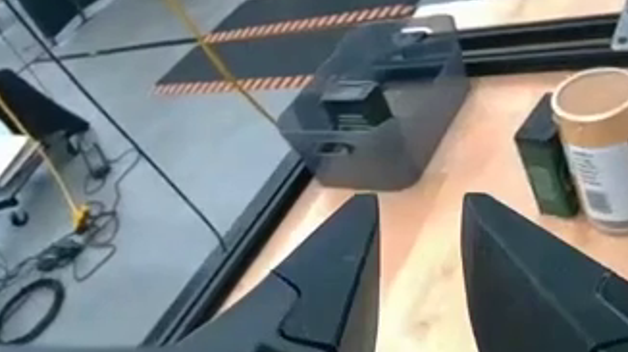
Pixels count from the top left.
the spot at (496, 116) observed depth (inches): 24.2
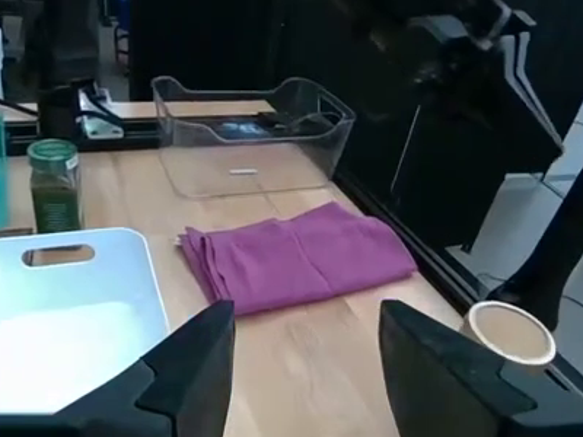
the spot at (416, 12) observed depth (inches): 11.3
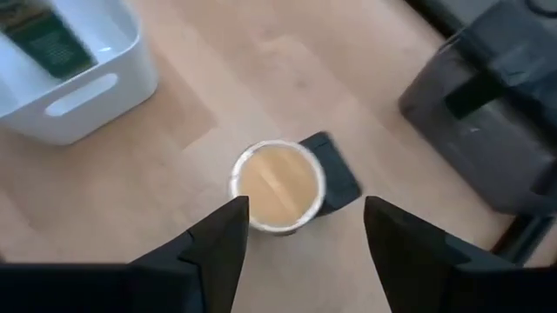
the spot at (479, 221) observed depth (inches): 11.8
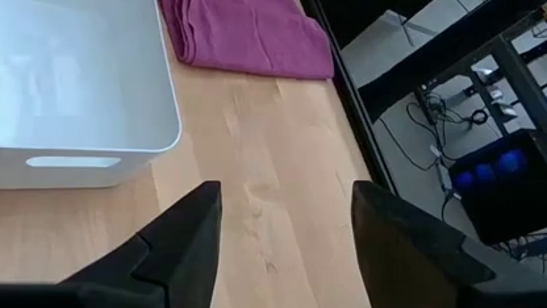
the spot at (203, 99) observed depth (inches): 17.2
